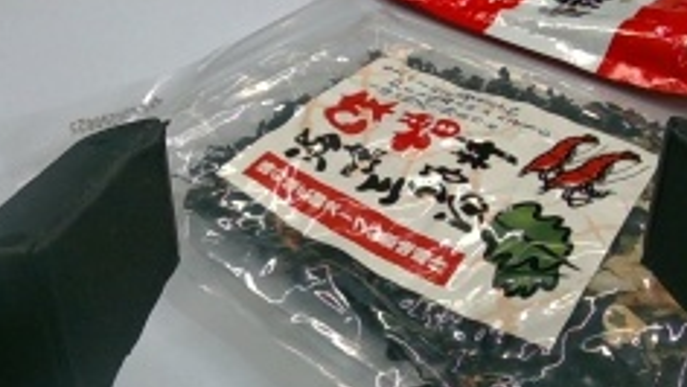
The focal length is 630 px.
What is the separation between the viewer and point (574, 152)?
0.712 ft

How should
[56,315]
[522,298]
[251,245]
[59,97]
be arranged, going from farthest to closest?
1. [59,97]
2. [251,245]
3. [522,298]
4. [56,315]

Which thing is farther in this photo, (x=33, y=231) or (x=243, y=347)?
(x=243, y=347)

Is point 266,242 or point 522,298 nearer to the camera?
point 522,298

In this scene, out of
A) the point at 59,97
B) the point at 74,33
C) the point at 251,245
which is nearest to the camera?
the point at 251,245

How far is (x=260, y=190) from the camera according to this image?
8.22 inches

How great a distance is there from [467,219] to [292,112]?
8.3 cm

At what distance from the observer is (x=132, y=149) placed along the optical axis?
9.1 centimetres

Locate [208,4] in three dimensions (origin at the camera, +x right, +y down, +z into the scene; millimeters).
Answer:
(-72, -101, 338)

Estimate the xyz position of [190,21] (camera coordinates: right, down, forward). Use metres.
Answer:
(-0.078, -0.088, 0.326)

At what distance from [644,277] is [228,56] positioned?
0.193 m

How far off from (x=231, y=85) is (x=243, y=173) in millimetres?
62

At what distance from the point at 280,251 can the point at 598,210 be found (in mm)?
98

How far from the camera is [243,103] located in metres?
0.249

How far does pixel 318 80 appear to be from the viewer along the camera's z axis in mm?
259

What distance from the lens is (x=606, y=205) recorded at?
0.194 m

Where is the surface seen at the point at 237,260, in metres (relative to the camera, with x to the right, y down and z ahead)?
(-0.032, 0.020, 0.192)

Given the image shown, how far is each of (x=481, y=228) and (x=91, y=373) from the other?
13.5 centimetres

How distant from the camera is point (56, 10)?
33.4cm

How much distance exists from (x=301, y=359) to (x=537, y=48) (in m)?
0.197

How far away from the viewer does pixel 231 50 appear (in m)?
0.285

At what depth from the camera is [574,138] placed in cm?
22.3
